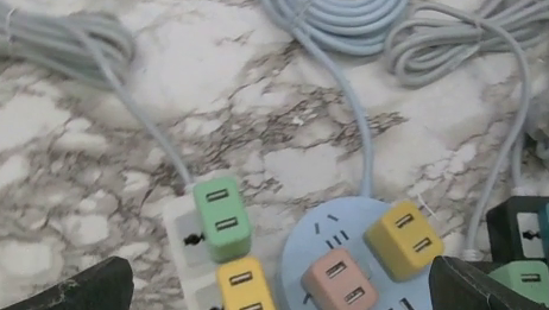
Estimate how far from the lens point (468, 132) is. I need it in centimetres. Answer in a sentence.
It's roughly 42.5 centimeters from the lens.
Checking: how far is point (367, 56) from point (401, 52) in centimetres? Tell me briefly.
roughly 3.6 centimeters
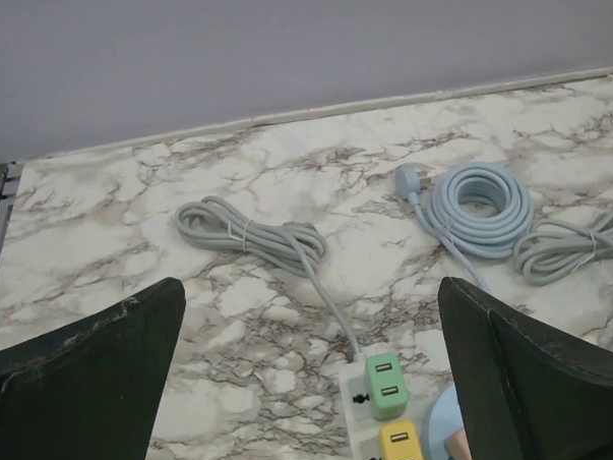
Estimate how far from the lens point (241, 412) is. I need it in centimetres. Answer in a sentence.
It's roughly 39.4 centimeters from the lens.
Checking: how far is point (241, 412) from point (113, 41) in centimetres? Tell me briefly.
roughly 41.5 centimeters
